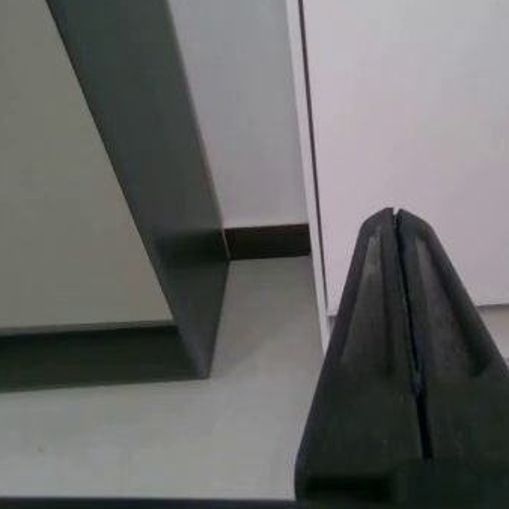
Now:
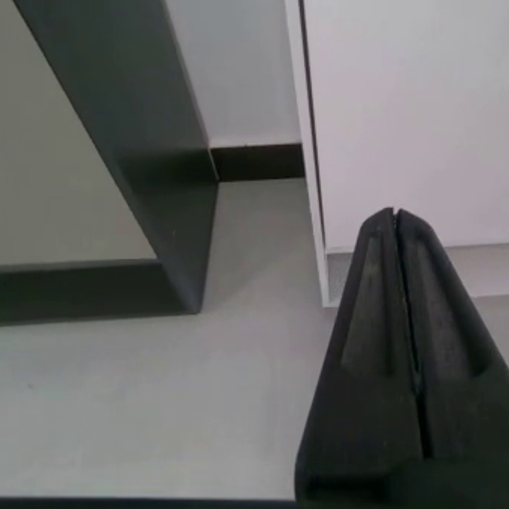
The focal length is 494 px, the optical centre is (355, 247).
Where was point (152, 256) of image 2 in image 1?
[169, 317]
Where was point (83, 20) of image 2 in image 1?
[130, 111]
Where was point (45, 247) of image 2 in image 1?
[73, 308]
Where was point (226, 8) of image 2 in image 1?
[244, 108]
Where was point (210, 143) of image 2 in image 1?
[223, 224]
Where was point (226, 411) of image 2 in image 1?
[229, 473]
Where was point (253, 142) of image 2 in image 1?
[263, 223]
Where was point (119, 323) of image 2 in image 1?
[130, 388]
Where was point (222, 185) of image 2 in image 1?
[232, 263]
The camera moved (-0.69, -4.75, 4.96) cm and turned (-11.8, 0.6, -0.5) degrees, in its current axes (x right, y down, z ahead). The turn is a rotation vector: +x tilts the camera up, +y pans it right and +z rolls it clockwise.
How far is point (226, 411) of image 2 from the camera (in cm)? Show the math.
Match in image 1: (229, 473)
Lens distortion: small
Without the rotation = (229, 473) rotated by (11.8, -0.6, 0.5) degrees = (231, 358)
Shift in y = 358 - 411 = -53 px
Pixels from centre = 358 - 247 = 111 px
Depth = (focal length × move down - pixels from centre × move ahead) / shift = (494 × (-4.75) - 111 × 4.96) / (-53) = (-2346.5 - 550.56) / (-53) = -2897.06 / (-53) = 54.7 cm
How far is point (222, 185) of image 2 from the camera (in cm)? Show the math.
Match in image 1: (232, 263)
Lens distortion: small
Without the rotation = (232, 263) rotated by (11.8, -0.6, 0.5) degrees = (225, 159)
Shift in y = 159 - 185 = -26 px
Pixels from centre = 159 - 247 = -88 px
Depth = (focal length × move down - pixels from centre × move ahead) / shift = (494 × (-4.75) - (-88) × 4.96) / (-26) = (-2346.5 - (-436.48)) / (-26) = -1910.02 / (-26) = 73.5 cm
